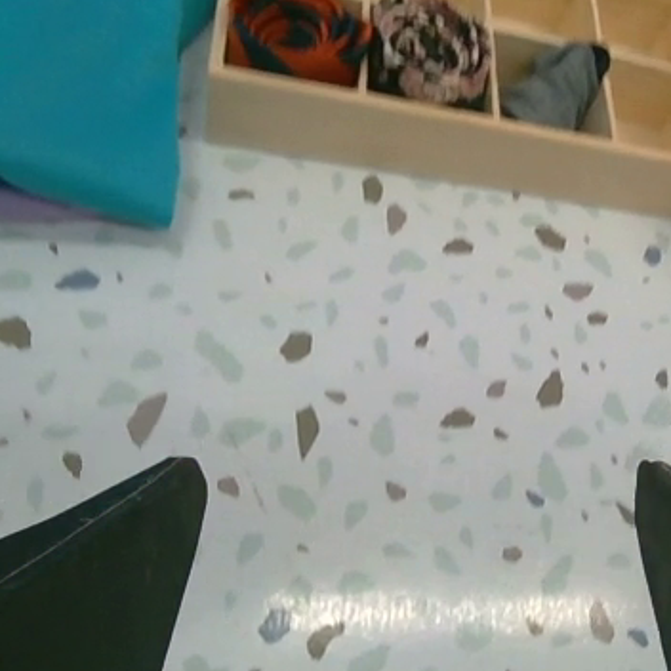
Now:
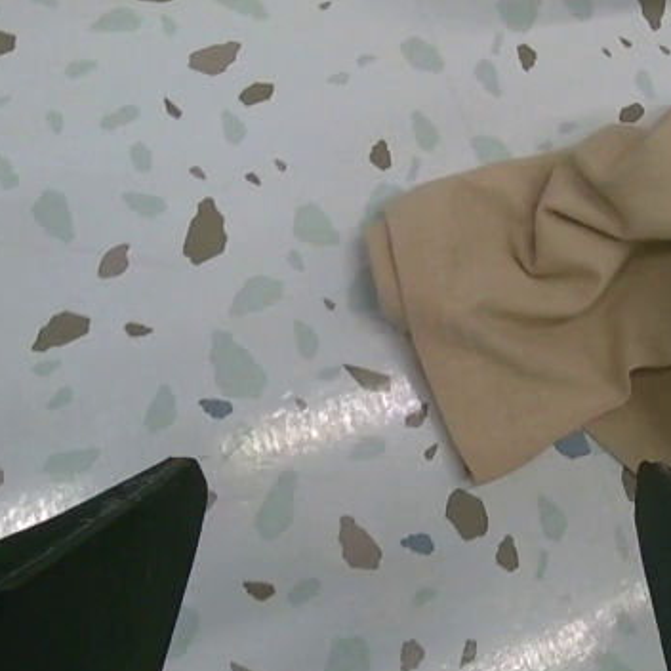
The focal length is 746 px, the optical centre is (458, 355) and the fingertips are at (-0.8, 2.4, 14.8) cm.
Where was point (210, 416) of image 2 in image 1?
[530, 503]
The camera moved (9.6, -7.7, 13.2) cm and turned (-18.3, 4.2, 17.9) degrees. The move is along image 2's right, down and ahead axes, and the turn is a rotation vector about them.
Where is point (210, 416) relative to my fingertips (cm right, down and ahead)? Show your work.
In image 1: (530, 503)
Lens distortion: small
Corrected for the turn = (530, 503) rotated by (18.3, -4.2, -17.9) degrees = (480, 246)
Parallax in x = 480 - 210 = 270 px
Pixels from centre = 480 - 458 = 22 px
Depth = (focal length · move right - pixels from centre · move ahead) / parallax = (746 · 9.6 - 22 · 13.2) / 270 = (7161.6 - 290.4) / 270 = 6871.2 / 270 = 25.4 cm
Right of the camera = (x - centre x) · depth / focal length = (210 - 458) · 25.4 / 746 = -8.4 cm
Down from the camera = (y - centre y) · depth / focal length = (416 - 355) · 25.4 / 746 = 2.1 cm
Offset = (right, down, depth) - fingertips = (-8.4, 2.1, 25.4) - (-0.8, 2.4, 14.8) = (-7.6, -0.3, 10.6) cm
Between the fingers? no
